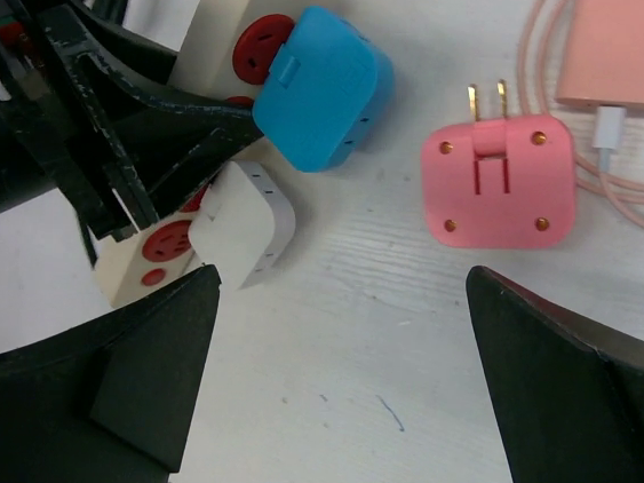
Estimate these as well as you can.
Question: Which horizontal direction in the image must a gripper holding the white plug located at (240, 222) go to deliver it to the pink charger, left or right?
Answer: Right

Question: If a robot that mixes up left and right were told to grab the one on the right in this view, which of the white plug located at (240, 222) or the pink charger would it grab?
Answer: The white plug

Question: If the camera were focused on the pink charger, would switching to the white plug located at (240, 222) mean focusing nearer?
Answer: No

Question: If a grasp were aimed at the exact centre of this view, on which side of the gripper would the pink plug located at (498, 182) be, right or left?
Answer: Right

Question: If the gripper moves right in the camera's view, relative to the pink plug located at (498, 182) is it heading away from it or toward it?
Answer: Toward it

